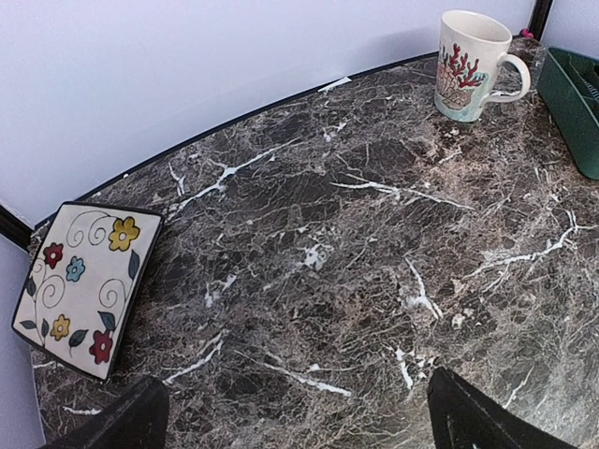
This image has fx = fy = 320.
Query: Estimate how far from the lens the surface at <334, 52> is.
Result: In this image, the depth of the surface at <334, 52> is roughly 450mm.
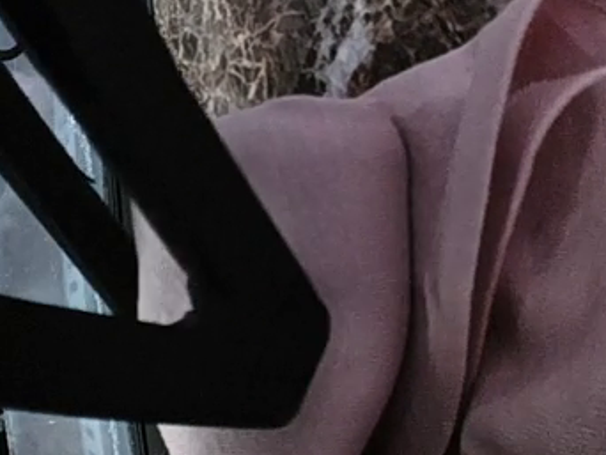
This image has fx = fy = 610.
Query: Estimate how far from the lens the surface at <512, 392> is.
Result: In this image, the depth of the surface at <512, 392> is roughly 70mm.
